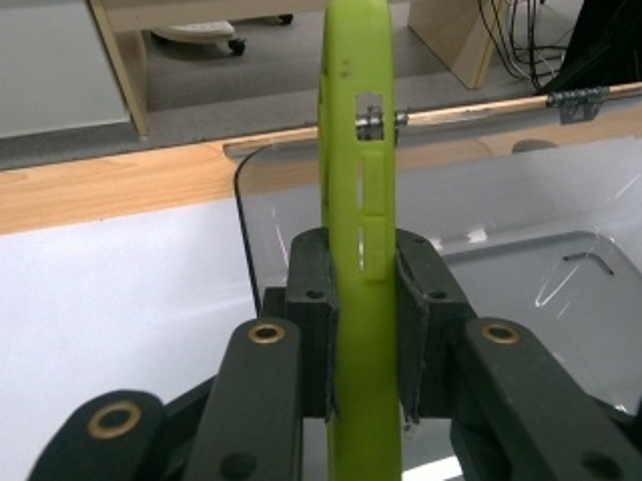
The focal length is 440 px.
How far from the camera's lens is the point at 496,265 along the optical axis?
264 millimetres

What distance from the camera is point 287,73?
1.66 metres

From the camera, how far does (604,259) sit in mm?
268

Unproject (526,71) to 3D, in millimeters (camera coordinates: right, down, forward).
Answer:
(765, -632, 1623)

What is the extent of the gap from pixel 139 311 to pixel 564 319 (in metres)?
0.23

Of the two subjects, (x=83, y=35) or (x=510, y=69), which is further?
(x=510, y=69)

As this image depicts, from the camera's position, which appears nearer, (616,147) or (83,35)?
(616,147)

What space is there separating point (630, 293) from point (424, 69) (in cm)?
160.6

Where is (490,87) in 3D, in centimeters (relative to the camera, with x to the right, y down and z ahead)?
(61.4, -55.6, 158.0)

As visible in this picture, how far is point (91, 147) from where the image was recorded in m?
1.33

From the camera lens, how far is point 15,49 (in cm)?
109.6

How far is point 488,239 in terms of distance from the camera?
0.28 metres

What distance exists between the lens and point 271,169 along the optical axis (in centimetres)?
18.1

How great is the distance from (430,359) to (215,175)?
0.29 metres

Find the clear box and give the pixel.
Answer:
(592, 301)

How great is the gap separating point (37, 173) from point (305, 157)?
0.907ft

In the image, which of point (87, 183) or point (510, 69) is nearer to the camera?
point (87, 183)

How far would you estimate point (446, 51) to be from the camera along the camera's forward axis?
1.68m
